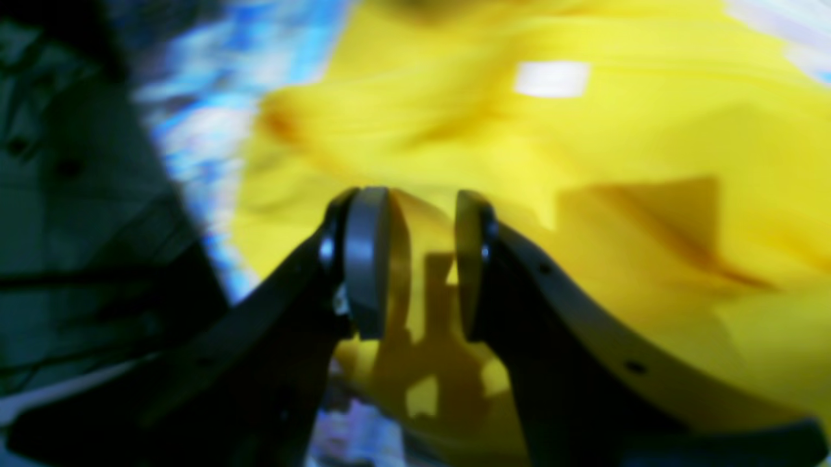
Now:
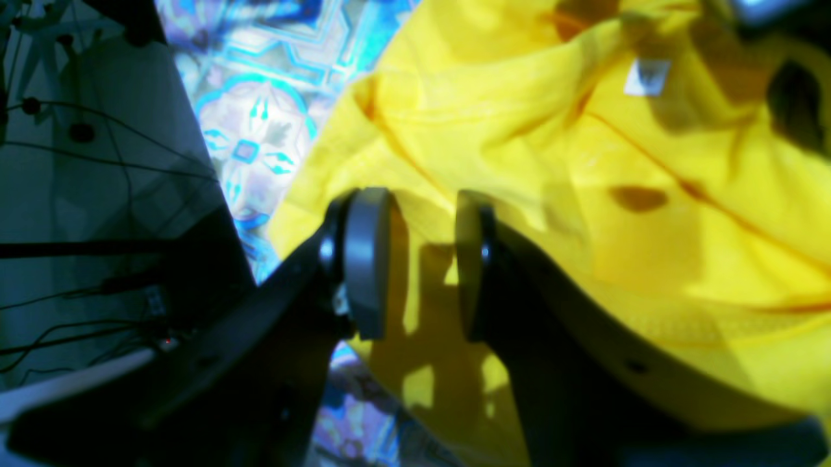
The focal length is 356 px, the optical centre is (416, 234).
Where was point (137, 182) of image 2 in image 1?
[126, 211]
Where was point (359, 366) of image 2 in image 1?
hidden
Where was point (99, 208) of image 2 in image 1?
[90, 241]
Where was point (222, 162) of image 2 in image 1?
[184, 184]
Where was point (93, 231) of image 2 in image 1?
[86, 265]
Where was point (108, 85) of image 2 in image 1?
[91, 119]
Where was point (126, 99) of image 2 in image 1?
[110, 132]
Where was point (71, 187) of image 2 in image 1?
[61, 222]
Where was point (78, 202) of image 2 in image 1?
[69, 237]
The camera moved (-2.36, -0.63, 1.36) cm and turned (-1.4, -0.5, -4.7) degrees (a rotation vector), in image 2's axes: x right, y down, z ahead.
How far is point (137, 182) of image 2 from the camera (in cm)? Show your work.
In image 1: (126, 211)
Lens distortion: small
Without the rotation = (126, 211) rotated by (1.4, 0.5, 4.7) degrees = (134, 179)
Parallax in x = 134 − 137 = -3 px, too small to triangulate
Depth by eye ≈ 113.3 cm
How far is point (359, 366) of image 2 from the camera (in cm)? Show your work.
In image 1: hidden, so can't triangulate
Depth by eye ≈ 17.8 cm
